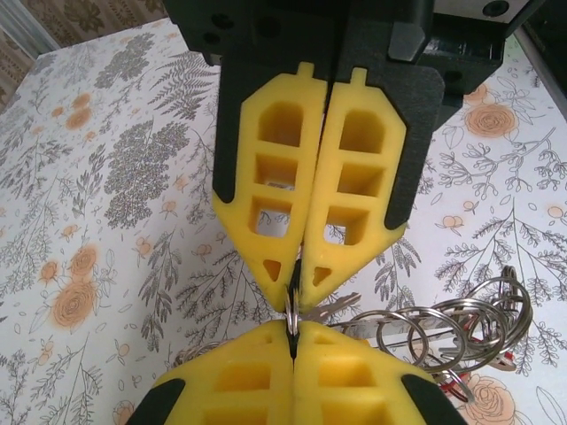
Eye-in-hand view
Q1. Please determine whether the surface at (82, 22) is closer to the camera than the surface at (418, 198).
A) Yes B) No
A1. B

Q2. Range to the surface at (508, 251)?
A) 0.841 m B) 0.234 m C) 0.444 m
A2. B

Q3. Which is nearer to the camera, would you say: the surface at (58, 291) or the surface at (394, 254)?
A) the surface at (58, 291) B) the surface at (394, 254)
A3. B

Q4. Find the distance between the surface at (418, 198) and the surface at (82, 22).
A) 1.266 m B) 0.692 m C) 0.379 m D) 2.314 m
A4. B

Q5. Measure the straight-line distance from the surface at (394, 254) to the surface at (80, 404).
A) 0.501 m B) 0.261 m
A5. B

